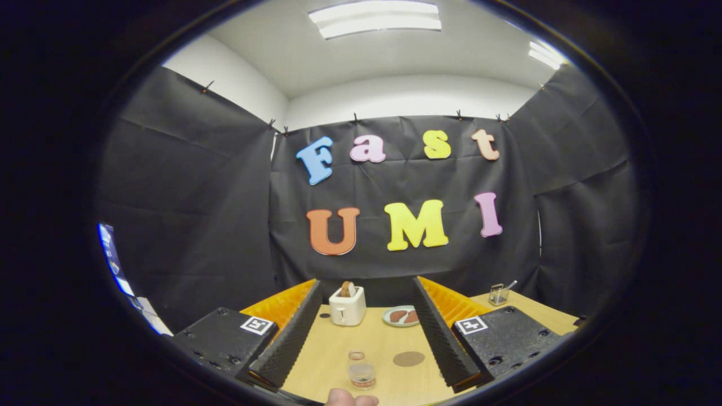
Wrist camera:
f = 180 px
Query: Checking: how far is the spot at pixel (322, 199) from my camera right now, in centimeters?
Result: About 110.2 cm from the camera.
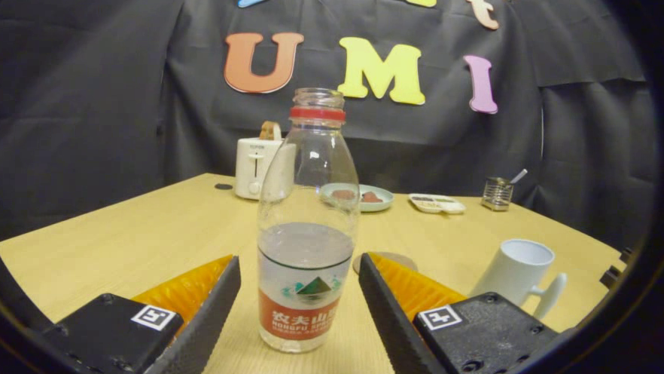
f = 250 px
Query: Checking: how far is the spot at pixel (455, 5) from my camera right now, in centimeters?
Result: About 80.0 cm from the camera.
